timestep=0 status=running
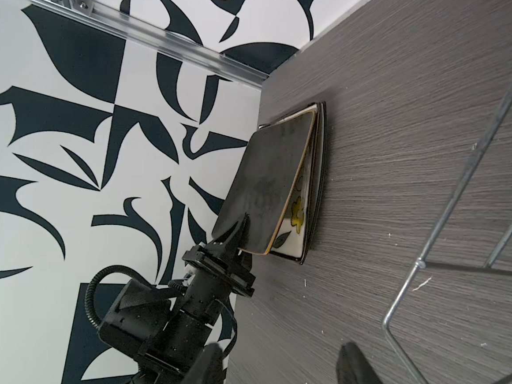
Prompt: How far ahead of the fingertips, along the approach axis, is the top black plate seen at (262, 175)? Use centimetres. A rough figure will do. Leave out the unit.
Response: 37

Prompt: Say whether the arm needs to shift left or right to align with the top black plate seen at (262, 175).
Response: left

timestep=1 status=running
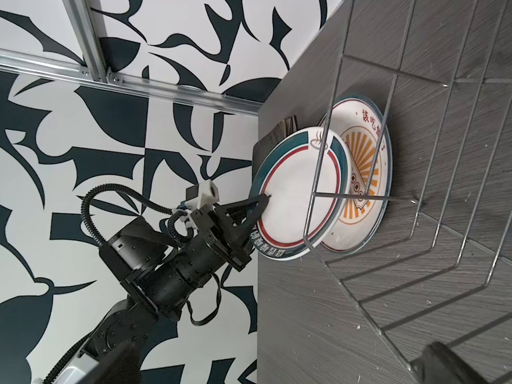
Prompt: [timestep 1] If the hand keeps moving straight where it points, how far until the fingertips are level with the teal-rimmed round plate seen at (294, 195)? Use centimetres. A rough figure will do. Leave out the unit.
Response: 32

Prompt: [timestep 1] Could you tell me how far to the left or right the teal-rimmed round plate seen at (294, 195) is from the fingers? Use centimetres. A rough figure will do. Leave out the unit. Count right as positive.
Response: 2

